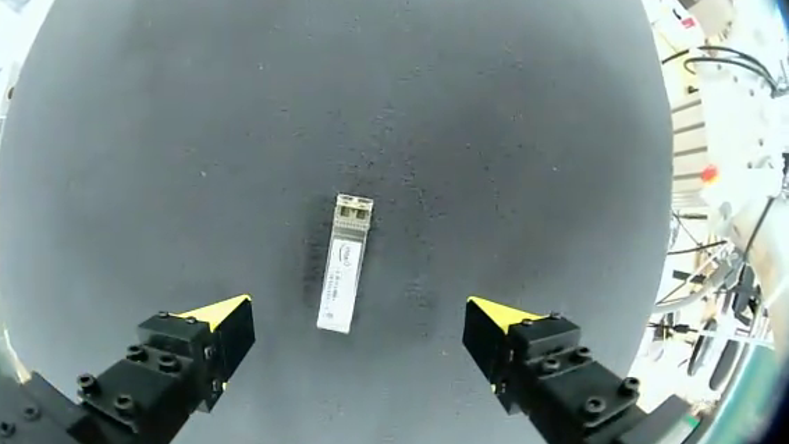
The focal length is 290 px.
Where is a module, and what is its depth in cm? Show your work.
Position in the image: (341, 273)
Edges: (327, 260), (361, 266)
Span in the image = sqrt((361 - 327)**2 + (266 - 260)**2) = 35 px
Actual span ~ 1.3 cm
Depth = focal length * actual span / span in the image = 290 * 1.3 / 35 = 10.8 cm
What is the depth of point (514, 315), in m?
0.083
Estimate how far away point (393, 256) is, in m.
0.116
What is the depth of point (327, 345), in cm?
11.4
